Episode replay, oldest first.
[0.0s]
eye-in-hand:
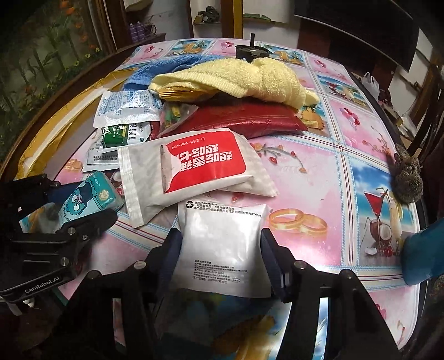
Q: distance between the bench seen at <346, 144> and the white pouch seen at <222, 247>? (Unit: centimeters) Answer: 19.8 centimeters
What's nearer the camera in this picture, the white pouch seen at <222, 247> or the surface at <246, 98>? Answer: the white pouch seen at <222, 247>
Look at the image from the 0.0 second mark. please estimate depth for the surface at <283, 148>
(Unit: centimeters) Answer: 16.9 centimeters
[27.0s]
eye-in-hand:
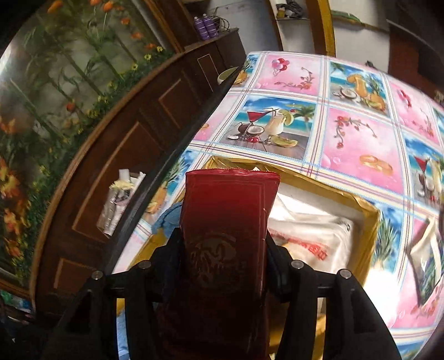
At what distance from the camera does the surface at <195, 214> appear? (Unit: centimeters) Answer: 10.1 centimeters
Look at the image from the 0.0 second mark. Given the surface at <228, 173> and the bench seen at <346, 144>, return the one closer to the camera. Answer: the surface at <228, 173>
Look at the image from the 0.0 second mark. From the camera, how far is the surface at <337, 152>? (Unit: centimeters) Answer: 16.4 centimeters
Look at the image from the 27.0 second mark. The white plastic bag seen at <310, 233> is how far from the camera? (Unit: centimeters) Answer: 11.4 centimeters
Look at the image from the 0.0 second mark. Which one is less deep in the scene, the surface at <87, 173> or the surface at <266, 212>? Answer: the surface at <266, 212>
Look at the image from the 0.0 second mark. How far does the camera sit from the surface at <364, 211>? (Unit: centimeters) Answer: 12.5 centimeters
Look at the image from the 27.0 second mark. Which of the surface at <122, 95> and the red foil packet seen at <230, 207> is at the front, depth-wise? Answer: the red foil packet seen at <230, 207>
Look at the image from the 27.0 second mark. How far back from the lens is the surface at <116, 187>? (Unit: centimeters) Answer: 64.4 centimeters
